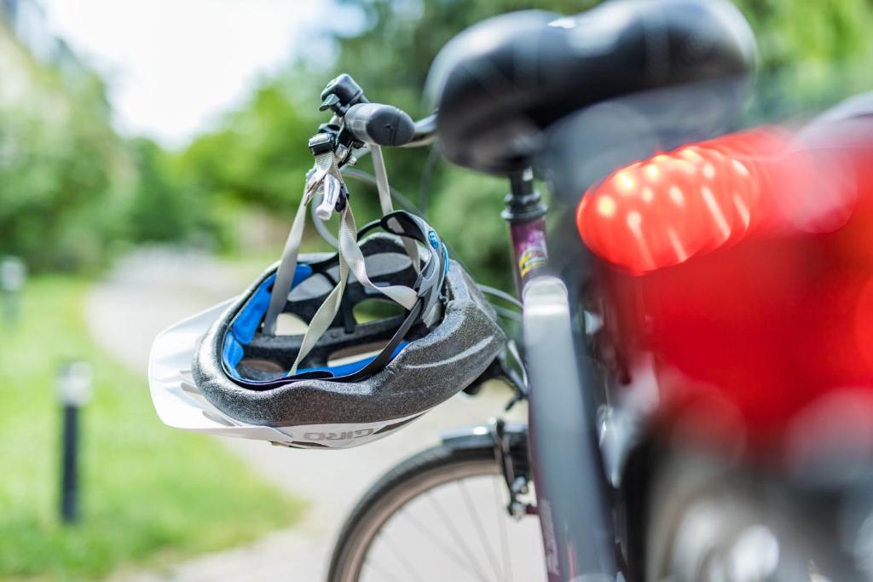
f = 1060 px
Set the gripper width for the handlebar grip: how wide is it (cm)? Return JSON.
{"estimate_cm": 3.6}
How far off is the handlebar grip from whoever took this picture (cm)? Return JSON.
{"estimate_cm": 92.5}
